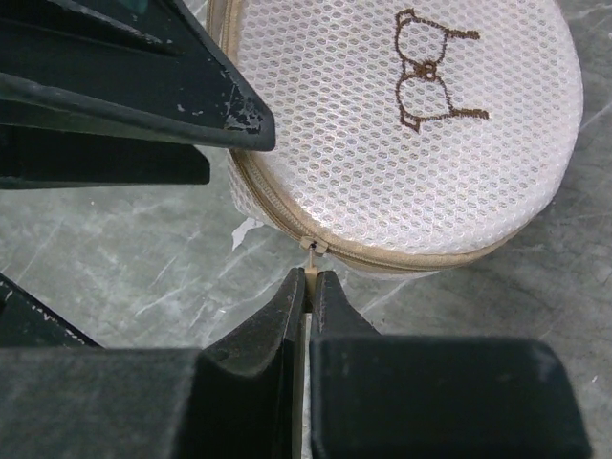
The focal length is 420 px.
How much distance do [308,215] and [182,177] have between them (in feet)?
0.216

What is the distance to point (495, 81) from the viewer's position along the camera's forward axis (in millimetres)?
168

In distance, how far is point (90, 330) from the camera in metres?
0.301

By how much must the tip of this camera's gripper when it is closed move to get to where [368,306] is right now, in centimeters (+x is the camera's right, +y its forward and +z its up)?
(3.6, 10.7, -3.0)

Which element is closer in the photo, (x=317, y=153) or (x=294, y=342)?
(x=294, y=342)

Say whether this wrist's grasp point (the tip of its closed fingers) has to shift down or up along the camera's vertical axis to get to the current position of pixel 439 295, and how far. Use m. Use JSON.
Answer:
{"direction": "down", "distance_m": 0.022}

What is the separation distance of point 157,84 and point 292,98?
6.1 centimetres

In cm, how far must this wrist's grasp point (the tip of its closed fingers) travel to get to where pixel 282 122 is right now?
5.9

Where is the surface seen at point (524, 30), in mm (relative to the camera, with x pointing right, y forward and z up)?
(95, 173, 87)

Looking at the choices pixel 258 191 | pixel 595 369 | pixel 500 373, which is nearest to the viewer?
pixel 500 373

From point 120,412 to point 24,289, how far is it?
35.4 centimetres

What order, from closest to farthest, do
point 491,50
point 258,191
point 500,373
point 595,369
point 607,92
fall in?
point 500,373 < point 258,191 < point 491,50 < point 595,369 < point 607,92

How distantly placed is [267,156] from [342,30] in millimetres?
64

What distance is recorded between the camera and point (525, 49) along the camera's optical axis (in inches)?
6.73

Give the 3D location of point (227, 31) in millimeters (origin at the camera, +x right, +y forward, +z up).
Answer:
(-28, 150, 71)

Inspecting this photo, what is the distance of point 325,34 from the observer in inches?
6.55

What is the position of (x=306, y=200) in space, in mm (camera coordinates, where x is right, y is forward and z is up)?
(0, 149, 10)

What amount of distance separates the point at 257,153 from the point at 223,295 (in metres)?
0.155

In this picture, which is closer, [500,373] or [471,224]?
[500,373]

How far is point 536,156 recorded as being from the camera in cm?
16.1

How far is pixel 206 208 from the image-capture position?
302 millimetres

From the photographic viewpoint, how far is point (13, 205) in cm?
34.7

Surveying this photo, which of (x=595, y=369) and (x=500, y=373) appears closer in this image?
(x=500, y=373)

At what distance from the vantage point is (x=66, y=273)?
1.043 ft

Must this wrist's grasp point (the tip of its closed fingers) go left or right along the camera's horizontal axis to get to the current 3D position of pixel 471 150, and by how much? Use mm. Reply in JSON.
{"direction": "right", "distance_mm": 62}

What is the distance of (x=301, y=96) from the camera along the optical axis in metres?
0.160

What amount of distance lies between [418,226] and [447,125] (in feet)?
0.146
